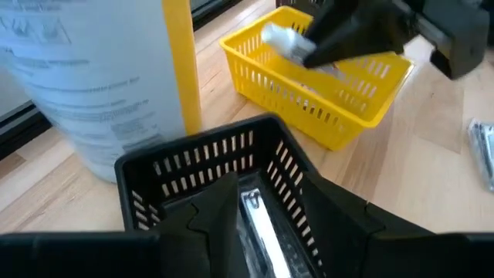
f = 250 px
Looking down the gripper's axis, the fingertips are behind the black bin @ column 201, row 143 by 0.061 m.
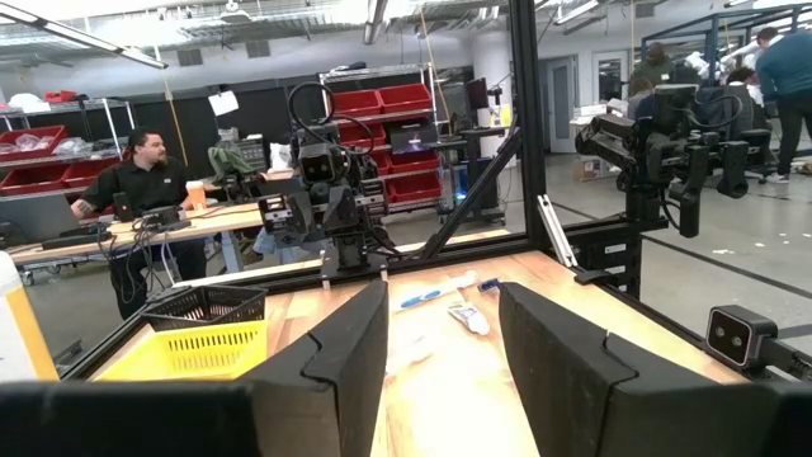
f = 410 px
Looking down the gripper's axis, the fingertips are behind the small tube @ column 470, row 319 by 0.365 m.
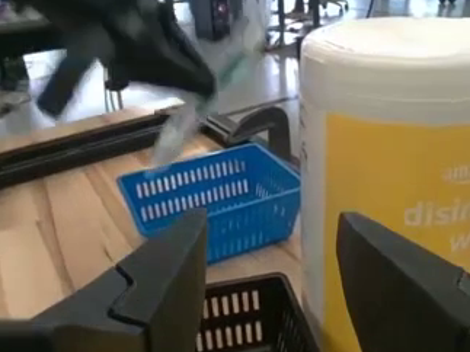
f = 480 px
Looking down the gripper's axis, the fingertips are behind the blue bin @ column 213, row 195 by 0.360 m.
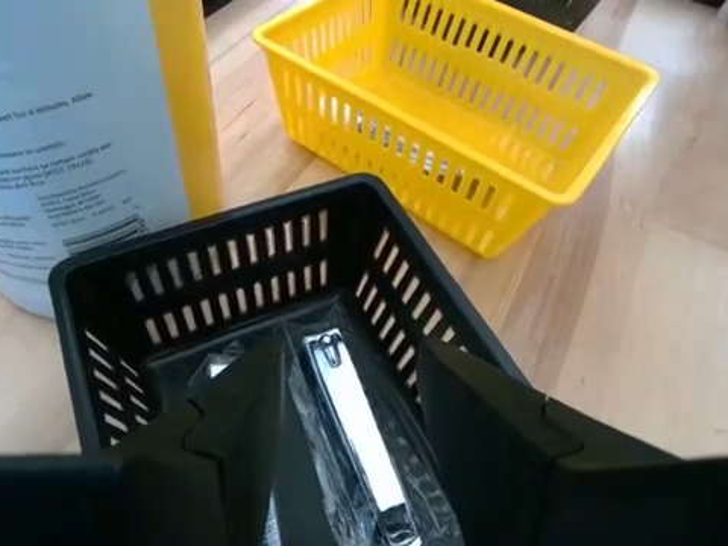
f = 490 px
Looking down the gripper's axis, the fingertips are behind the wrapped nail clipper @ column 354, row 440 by 0.039 m.
